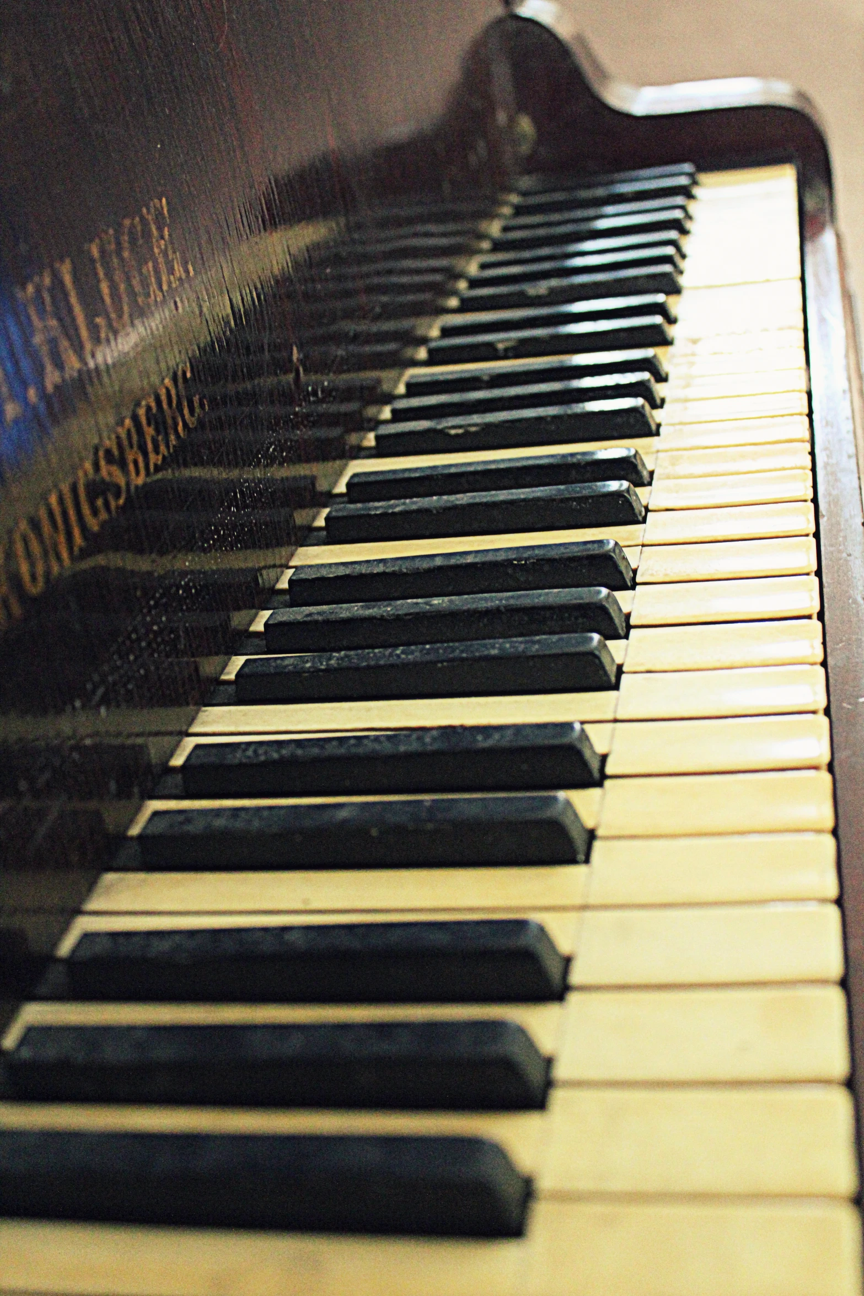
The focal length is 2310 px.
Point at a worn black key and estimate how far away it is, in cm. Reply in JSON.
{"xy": [286, 1067], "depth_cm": 39.2}
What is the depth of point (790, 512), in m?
0.577
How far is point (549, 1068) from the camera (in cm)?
38.9
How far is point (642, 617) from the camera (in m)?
0.533
